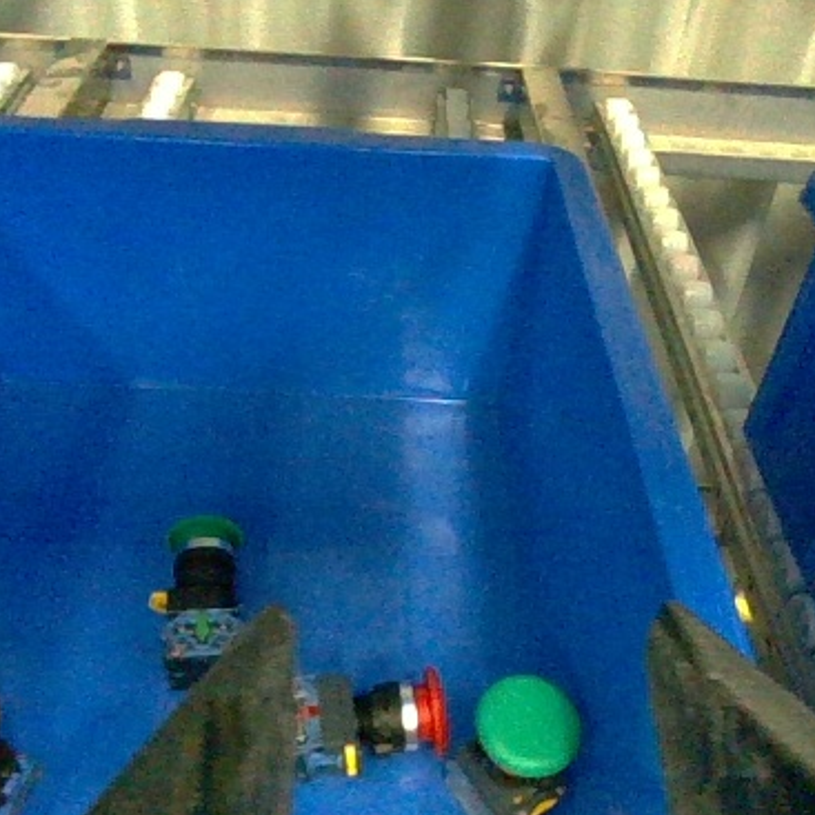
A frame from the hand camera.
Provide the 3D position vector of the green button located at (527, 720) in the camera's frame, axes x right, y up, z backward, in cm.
(5.4, -10.4, -32.5)
